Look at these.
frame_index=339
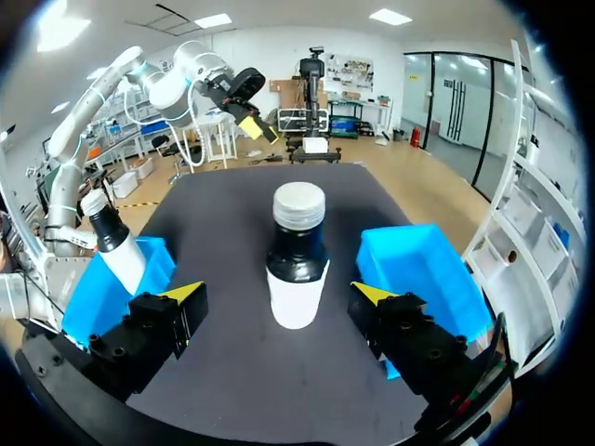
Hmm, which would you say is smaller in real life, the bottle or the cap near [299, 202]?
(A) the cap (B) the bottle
A
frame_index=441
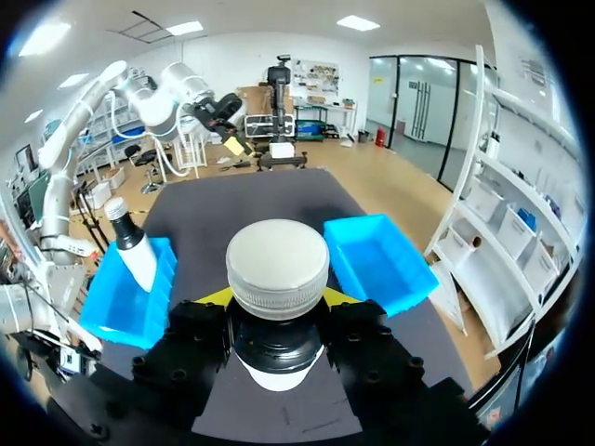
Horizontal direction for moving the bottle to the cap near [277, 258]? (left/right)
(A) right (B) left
A
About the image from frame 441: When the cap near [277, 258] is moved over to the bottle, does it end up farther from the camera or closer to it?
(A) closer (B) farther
B
